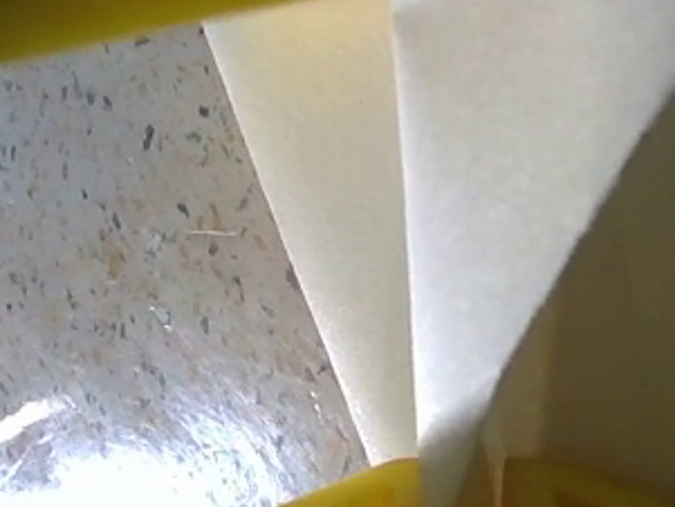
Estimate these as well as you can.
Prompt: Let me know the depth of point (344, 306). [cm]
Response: 11.0 centimeters

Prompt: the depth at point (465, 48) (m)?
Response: 0.088 meters

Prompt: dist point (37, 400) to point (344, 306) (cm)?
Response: 9.5 centimeters

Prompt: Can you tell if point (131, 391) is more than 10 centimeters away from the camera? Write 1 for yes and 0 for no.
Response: 1

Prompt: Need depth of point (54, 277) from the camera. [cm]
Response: 16.6 centimeters

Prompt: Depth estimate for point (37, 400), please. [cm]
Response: 18.2 centimeters

